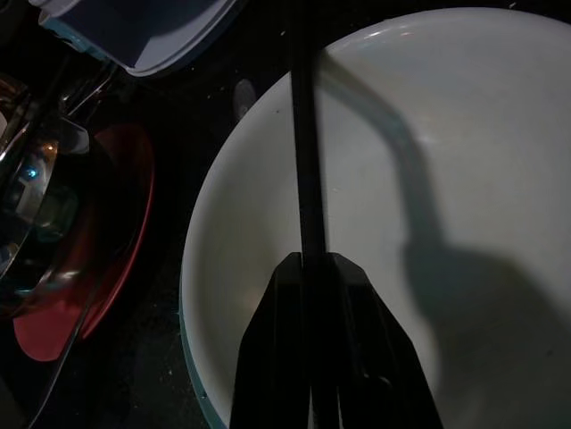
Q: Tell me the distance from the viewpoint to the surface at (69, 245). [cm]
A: Maybe 23.5 cm.
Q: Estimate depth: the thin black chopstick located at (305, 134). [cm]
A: 10.5 cm from the camera.
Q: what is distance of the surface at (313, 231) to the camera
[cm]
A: Roughly 9.7 cm from the viewpoint.
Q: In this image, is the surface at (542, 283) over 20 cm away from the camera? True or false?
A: false
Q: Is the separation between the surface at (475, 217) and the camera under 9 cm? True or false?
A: false
